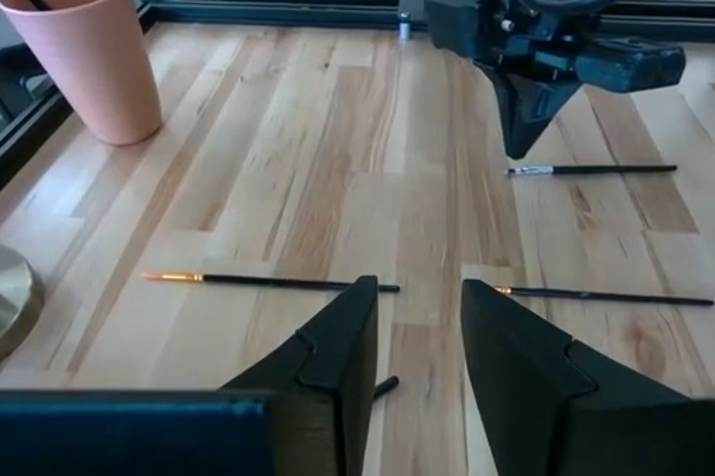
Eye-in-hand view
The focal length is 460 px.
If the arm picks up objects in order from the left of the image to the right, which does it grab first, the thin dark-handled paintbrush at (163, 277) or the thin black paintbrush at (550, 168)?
the thin dark-handled paintbrush

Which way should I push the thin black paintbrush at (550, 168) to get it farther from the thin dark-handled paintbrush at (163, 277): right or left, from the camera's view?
right

